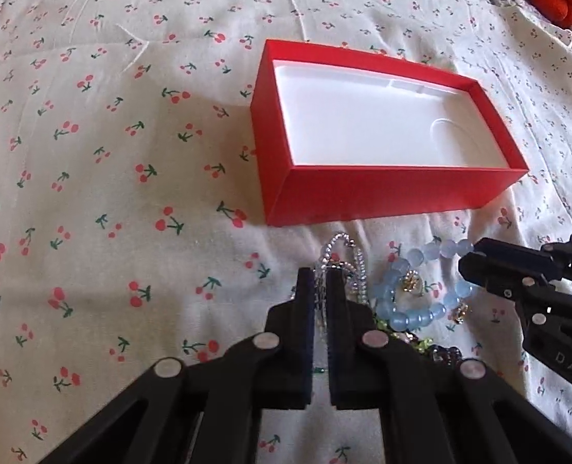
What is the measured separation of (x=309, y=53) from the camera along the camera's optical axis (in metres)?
0.168

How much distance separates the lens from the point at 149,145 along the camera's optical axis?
0.543ft

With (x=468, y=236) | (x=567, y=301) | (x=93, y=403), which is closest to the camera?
(x=567, y=301)

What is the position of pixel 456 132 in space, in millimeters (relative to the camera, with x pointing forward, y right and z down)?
(193, 120, -69)

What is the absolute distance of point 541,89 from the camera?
33.0cm

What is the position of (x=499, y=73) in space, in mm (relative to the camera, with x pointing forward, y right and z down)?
(298, 270, -198)

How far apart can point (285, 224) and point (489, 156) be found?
0.157m

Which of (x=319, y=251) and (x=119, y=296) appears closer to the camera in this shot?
(x=119, y=296)

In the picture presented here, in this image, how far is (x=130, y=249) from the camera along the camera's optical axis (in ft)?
0.482

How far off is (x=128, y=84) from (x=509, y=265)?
25.8 cm

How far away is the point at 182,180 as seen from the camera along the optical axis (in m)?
0.165

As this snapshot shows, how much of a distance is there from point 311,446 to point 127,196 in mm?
162

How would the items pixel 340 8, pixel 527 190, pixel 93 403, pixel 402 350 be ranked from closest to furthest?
pixel 402 350
pixel 93 403
pixel 527 190
pixel 340 8

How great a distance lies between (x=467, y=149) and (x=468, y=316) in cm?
11.9

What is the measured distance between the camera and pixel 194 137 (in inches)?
6.87

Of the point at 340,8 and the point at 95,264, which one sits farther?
the point at 340,8

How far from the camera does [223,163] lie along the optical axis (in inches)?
6.96

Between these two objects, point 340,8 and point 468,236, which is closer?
point 468,236

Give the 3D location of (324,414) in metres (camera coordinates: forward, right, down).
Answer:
(0.145, 0.017, 0.096)

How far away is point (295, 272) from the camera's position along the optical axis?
171 mm

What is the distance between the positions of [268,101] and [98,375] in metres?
0.165

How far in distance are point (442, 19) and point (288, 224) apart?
0.374 metres

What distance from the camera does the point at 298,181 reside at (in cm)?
13.6
